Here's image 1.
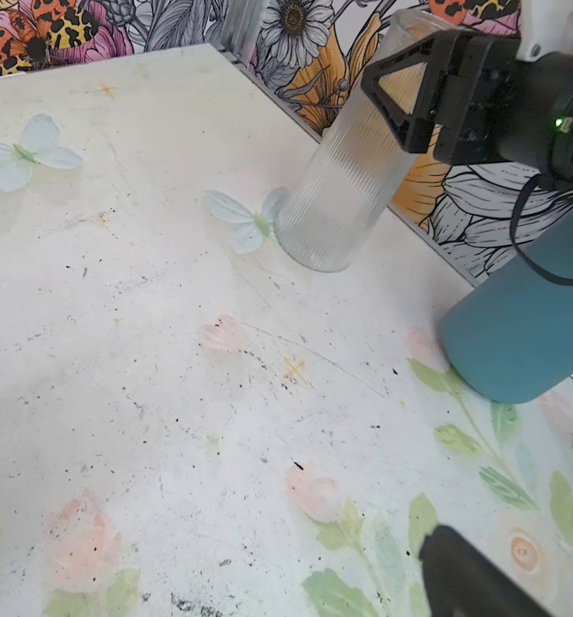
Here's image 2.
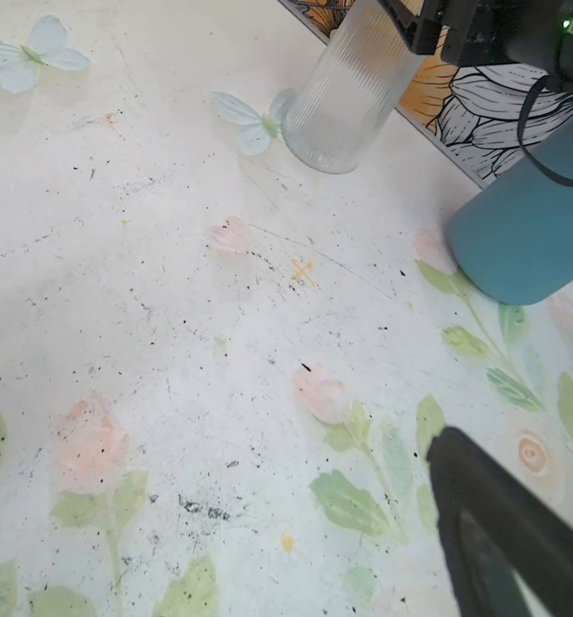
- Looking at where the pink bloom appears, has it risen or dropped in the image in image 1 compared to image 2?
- dropped
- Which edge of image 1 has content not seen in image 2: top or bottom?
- top
